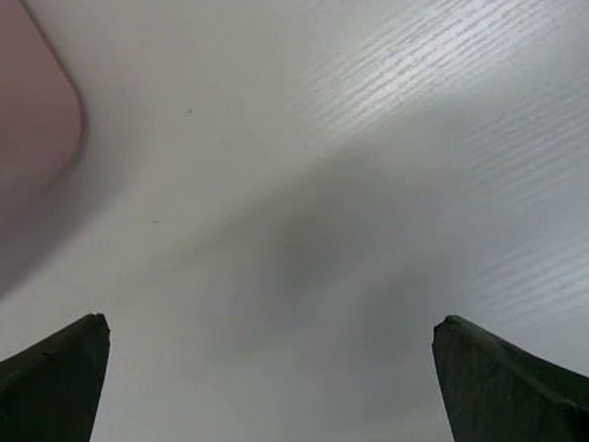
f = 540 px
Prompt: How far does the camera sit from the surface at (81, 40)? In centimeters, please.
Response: 29.2

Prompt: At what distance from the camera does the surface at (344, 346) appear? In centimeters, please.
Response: 29.4

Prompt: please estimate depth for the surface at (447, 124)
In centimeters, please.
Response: 25.9

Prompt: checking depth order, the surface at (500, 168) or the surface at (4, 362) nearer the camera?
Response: surface at (4, 362)

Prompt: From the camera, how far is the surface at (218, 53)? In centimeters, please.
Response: 27.7

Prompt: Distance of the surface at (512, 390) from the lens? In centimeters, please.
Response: 10.0

